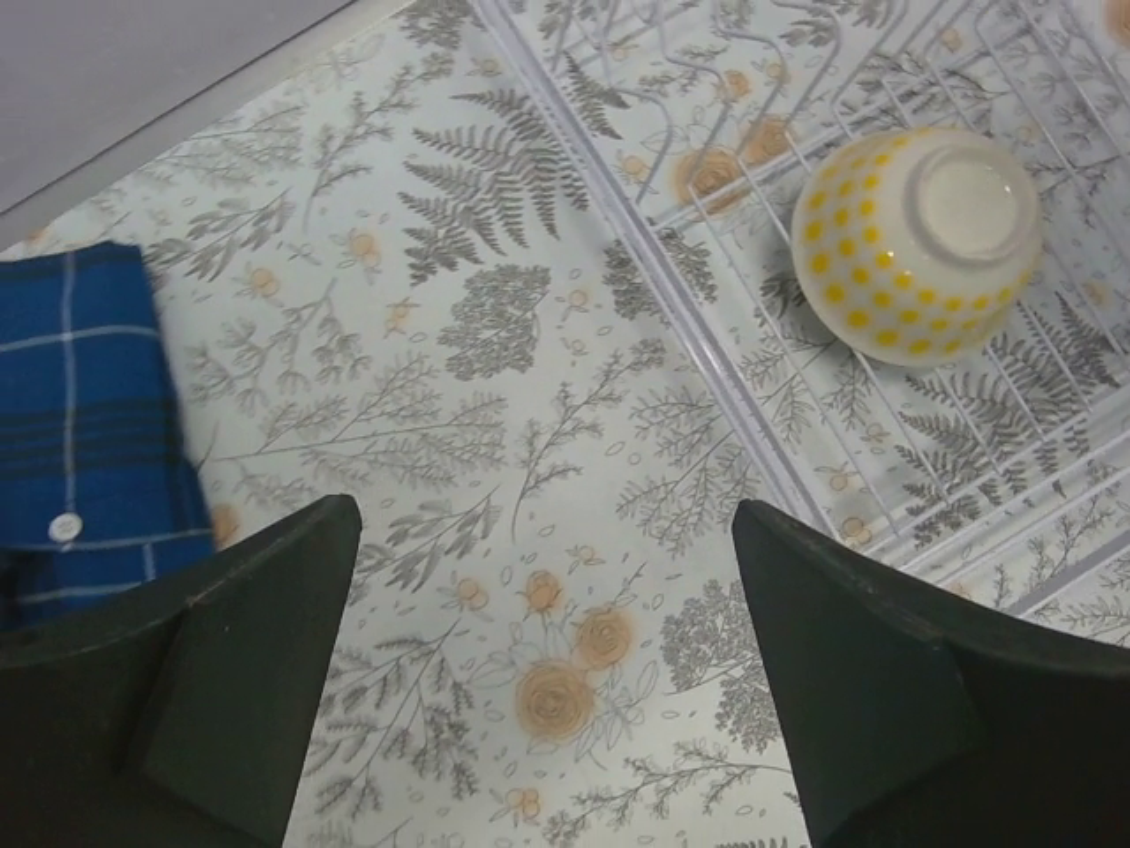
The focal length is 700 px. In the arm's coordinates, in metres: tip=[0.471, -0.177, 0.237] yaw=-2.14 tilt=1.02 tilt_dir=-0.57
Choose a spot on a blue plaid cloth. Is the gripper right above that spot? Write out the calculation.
Blue plaid cloth: at (103, 513)
Where the gripper would land: (549, 525)
Gap right in the picture ≈ -0.214 m
Gap up in the picture ≈ 0.004 m
Picture right, in the arm's axes = (cos(yaw), sin(yaw)) = (cos(-2.14), sin(-2.14)) = (-0.539, -0.842)
Picture up, in the arm's axes = (-sin(yaw), cos(yaw)) = (0.842, -0.539)
Move = gap right * picture right + gap up * picture up = -0.214 * (-0.539, -0.842) + 0.004 * (0.842, -0.539) = (0.119, 0.178) m
Target = tip + move = (0.471, -0.177) + (0.119, 0.178) = (0.590, 0.001) m
Length of the move = sqrt(0.119^2 + 0.178^2) = 0.214 m
Lined up (within 0.02 m)? 0.214 >= 0.02, so no
